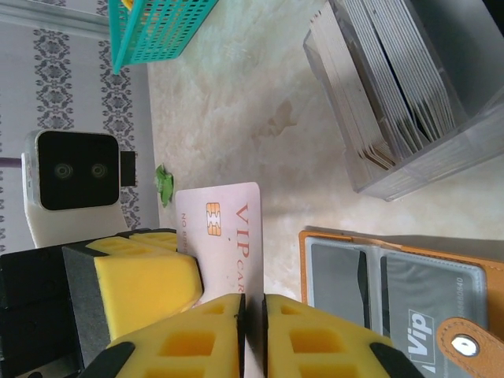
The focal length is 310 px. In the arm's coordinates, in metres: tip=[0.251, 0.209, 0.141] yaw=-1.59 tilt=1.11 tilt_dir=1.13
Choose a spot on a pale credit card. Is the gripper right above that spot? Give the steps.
Pale credit card: at (224, 228)
Where the gripper would land: (463, 256)
Offset right in the image ≈ -0.011 m
Offset up in the image ≈ 0.024 m
Image right, in the arm's axes = (cos(yaw), sin(yaw)) = (cos(-1.59), sin(-1.59)) = (-0.019, -1.000)
Image up, in the arm's axes = (-sin(yaw), cos(yaw)) = (1.000, -0.019)
Move = offset right × image right + offset up × image up = -0.011 × (-0.019, -1.000) + 0.024 × (1.000, -0.019) = (0.024, 0.011) m
New position = tip + move = (0.251, 0.209) + (0.024, 0.011) = (0.275, 0.220) m
Distance to move = √(0.024² + 0.011²) = 0.026 m
Lined up (within 0.02 m)? 0.026 ≥ 0.02, so no
